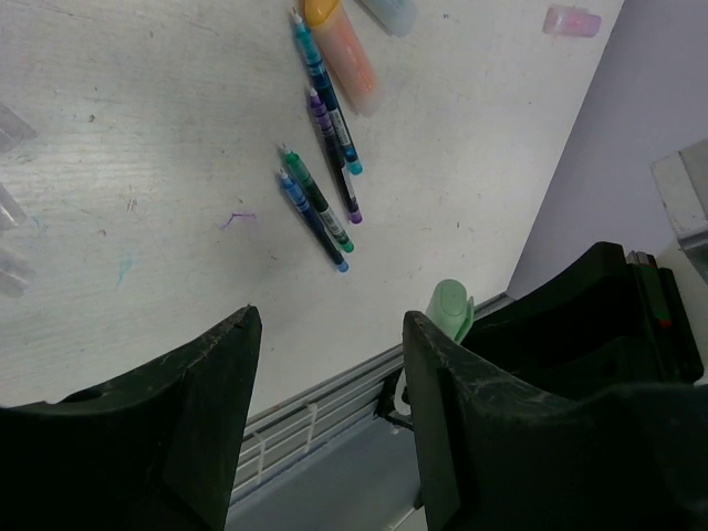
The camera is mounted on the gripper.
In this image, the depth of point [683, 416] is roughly 3.3 centimetres.
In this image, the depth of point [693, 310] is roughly 16.6 centimetres.
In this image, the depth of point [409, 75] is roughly 33.1 centimetres.
